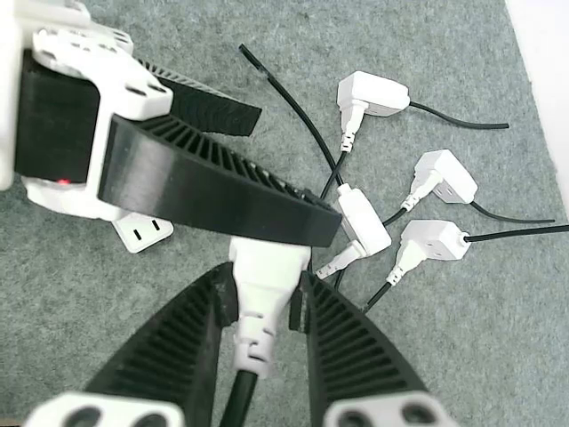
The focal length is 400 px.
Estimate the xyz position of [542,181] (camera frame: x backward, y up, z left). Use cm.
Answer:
(-41.2, 3.2, -25.6)

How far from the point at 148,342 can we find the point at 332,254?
0.772 feet

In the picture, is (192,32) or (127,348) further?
(192,32)

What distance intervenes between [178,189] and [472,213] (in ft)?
1.112

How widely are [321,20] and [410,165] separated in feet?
0.462

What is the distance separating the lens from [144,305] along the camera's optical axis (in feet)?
0.870

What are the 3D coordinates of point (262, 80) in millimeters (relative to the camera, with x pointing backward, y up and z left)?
(-302, 100, 22)

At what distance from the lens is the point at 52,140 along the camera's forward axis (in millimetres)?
107

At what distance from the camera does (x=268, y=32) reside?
306mm

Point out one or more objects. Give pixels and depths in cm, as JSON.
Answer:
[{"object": "small white outlet socket", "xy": [142, 233], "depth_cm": 24.6}, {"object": "white plug", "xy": [264, 271], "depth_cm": 12.4}]

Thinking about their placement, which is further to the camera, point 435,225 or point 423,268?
point 423,268

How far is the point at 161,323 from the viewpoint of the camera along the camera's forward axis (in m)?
0.098

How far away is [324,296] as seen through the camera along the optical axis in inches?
4.62

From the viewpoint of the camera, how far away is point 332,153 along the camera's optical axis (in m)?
0.322

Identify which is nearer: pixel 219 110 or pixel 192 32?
pixel 219 110

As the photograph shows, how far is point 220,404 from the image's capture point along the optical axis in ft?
0.887

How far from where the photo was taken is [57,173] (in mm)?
111
